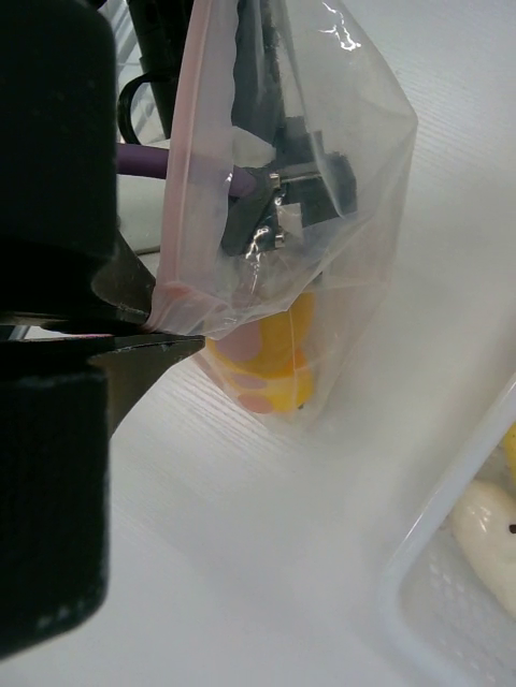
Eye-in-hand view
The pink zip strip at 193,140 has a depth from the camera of 0.112 meters.
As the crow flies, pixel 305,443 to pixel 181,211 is 0.268 meters.
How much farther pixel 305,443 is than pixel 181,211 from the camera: 0.233 meters.
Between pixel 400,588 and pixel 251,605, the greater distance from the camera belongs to pixel 251,605.
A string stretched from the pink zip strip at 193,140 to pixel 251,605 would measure 0.372 meters.
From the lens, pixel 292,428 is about 0.347 meters away.
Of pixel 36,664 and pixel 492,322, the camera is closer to pixel 492,322.
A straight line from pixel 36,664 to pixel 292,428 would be 0.345 meters long.
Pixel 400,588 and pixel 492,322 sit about 0.200 meters from each other.
